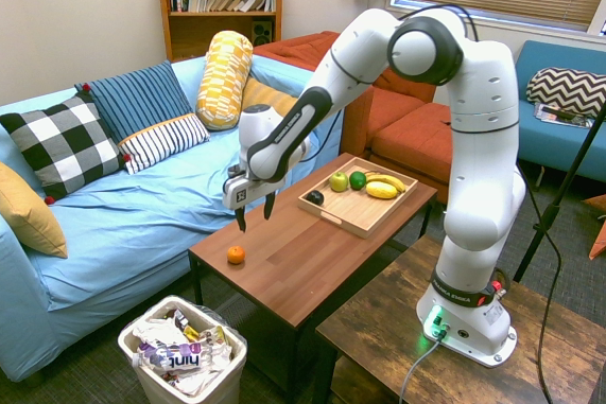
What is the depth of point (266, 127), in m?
0.996
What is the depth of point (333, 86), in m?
0.814
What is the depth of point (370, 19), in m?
0.744
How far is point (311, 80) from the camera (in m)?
0.836
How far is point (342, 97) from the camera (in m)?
0.824
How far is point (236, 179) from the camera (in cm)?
106.2
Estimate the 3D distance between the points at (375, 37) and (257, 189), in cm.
50.0
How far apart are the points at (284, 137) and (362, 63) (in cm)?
21.0
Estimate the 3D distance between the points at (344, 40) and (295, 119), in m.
0.173
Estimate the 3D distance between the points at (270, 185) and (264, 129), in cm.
19.0
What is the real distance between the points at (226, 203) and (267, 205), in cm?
15.5
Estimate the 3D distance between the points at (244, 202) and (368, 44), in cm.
50.9
